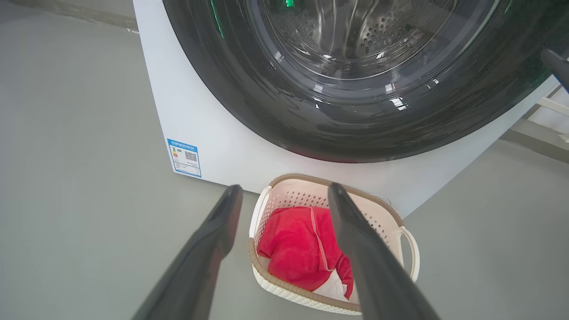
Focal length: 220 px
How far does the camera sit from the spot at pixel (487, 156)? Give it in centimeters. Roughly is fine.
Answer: 96 cm
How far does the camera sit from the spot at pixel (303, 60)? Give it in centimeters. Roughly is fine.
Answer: 34 cm
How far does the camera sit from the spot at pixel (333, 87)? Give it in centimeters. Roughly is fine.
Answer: 34 cm
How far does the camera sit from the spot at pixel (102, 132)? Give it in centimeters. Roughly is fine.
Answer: 63 cm
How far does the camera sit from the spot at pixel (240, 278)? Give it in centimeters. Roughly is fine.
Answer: 44 cm
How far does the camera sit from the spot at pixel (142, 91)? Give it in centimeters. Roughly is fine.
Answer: 78 cm
